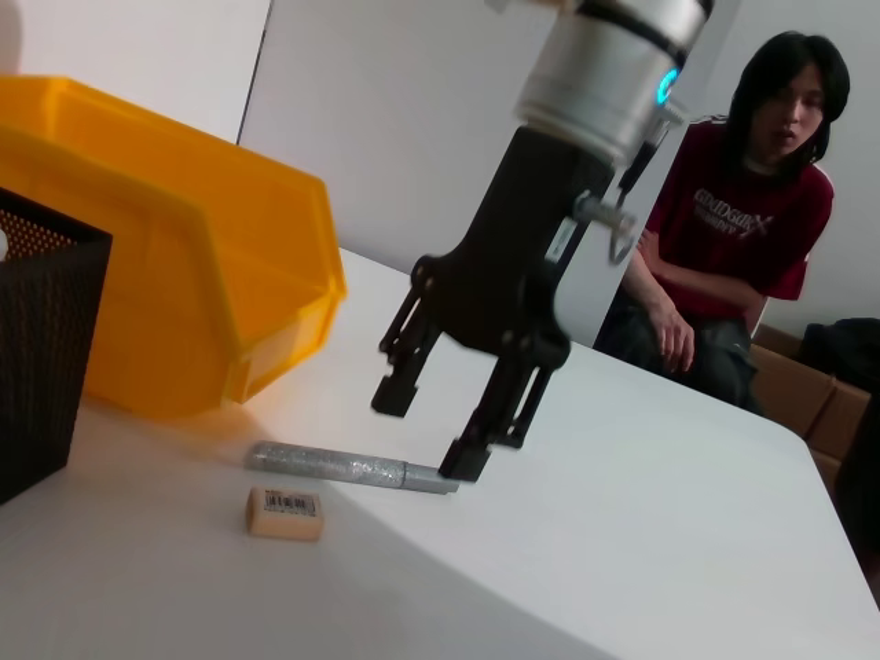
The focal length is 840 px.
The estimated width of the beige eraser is 22 millimetres.
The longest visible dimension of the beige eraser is 34 millimetres.
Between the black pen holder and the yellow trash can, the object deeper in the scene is the yellow trash can.
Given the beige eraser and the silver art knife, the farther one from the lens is the silver art knife.
